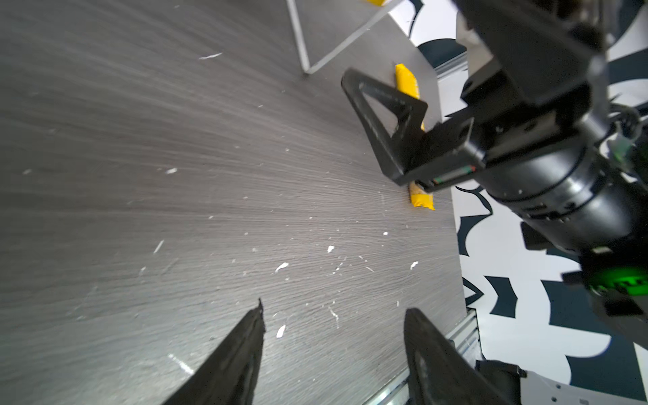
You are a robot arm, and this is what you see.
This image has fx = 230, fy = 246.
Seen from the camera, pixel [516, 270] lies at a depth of 610mm.
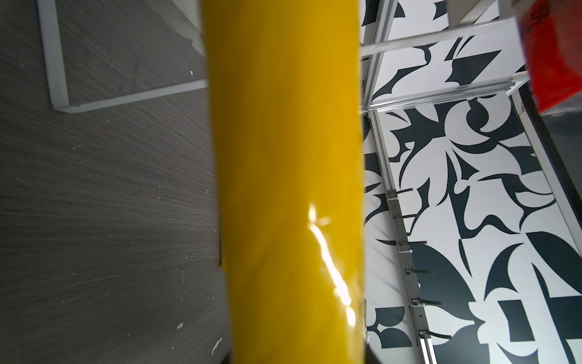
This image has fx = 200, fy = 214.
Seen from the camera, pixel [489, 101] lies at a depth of 748mm.
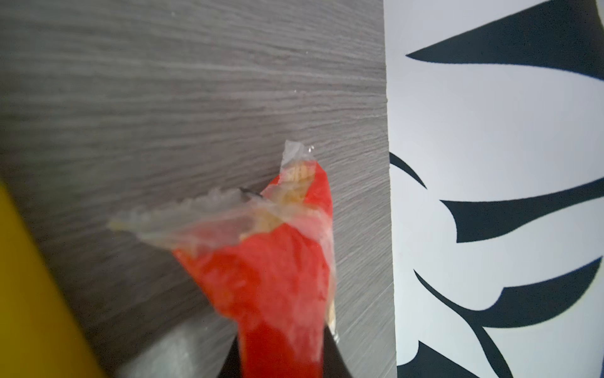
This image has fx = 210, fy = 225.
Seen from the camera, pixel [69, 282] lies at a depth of 67mm.
